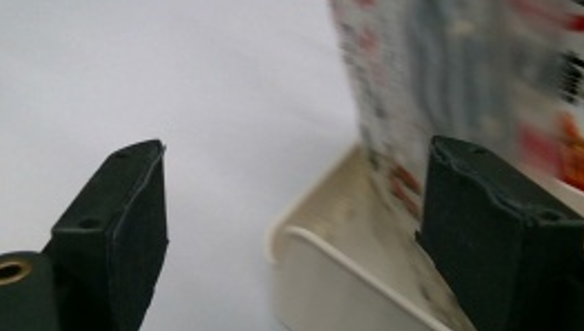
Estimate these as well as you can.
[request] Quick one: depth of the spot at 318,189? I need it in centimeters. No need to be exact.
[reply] Roughly 26 centimeters.
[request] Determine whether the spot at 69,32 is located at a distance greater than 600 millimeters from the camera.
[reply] No.
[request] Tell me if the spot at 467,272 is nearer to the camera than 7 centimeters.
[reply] No.
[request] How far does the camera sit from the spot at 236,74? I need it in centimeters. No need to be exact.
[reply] Roughly 41 centimeters.
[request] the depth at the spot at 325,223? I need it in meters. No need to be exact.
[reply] Roughly 0.28 meters.
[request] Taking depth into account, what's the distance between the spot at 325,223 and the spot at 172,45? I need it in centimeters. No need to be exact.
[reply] Roughly 24 centimeters.
